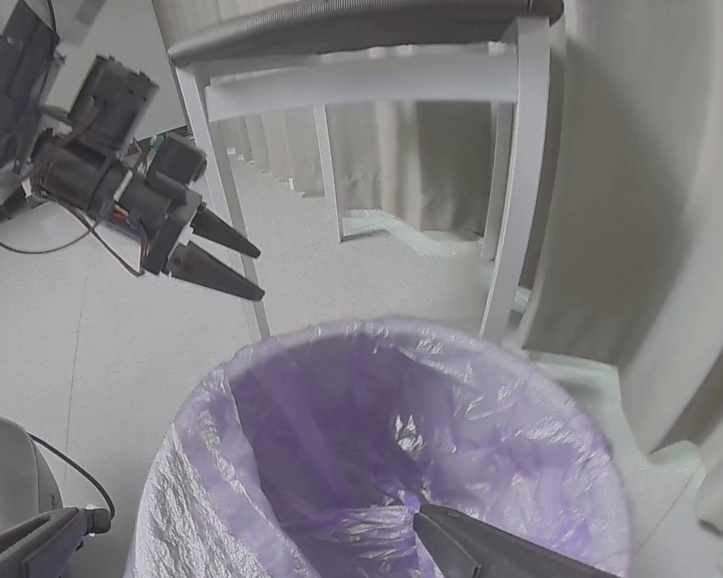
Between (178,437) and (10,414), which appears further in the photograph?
(10,414)

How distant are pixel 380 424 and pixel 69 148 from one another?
0.311 metres

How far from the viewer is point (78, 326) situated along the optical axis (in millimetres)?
610

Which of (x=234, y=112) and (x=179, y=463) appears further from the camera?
(x=234, y=112)

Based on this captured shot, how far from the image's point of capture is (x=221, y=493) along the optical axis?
136 millimetres

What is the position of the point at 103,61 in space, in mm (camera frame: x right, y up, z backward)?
(-172, 177, -196)

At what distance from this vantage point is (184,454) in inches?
5.88

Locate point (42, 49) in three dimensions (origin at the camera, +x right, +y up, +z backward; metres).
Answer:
(-0.211, 0.190, -0.168)

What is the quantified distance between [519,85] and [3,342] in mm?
1044

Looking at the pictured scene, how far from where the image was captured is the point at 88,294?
2.349 feet

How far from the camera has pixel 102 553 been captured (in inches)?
10.04

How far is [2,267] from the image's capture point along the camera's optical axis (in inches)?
35.91

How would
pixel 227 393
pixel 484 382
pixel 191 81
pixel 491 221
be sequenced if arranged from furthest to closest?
pixel 491 221 → pixel 191 81 → pixel 484 382 → pixel 227 393

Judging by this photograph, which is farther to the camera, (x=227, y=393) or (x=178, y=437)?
(x=227, y=393)

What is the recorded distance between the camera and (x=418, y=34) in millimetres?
273

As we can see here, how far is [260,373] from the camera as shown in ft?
0.680

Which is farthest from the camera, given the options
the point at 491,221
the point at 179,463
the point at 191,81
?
the point at 491,221

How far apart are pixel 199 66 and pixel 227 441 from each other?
361 millimetres

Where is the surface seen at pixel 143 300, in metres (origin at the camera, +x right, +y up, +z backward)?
(-0.471, -0.016, -0.686)

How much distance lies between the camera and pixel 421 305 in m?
0.635

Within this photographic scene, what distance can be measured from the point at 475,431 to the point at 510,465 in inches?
1.23

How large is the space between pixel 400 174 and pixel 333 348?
0.663 meters

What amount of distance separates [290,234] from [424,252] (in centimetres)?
33.5
